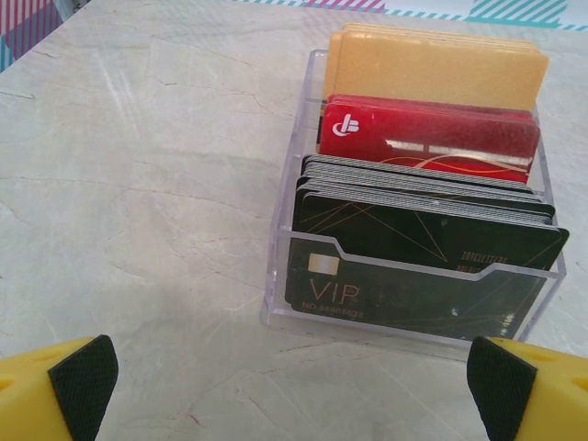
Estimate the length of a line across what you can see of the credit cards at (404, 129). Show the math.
True span ≈ 8.5 cm
Opposite edges: (323, 119), (535, 147)
Span in pixels = √((535 − 323)² + (147 − 119)²) = 214 px
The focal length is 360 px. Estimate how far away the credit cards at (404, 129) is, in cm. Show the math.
Distance = focal length × true span / span in pixels = 360 × 8.5 / 214 = 14.3 cm
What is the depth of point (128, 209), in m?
0.196
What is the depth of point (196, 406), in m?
0.137
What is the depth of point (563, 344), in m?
0.153
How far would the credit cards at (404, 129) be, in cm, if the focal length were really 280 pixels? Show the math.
Distance = focal length × true span / span in pixels = 280 × 8.5 / 214 = 11.1 cm
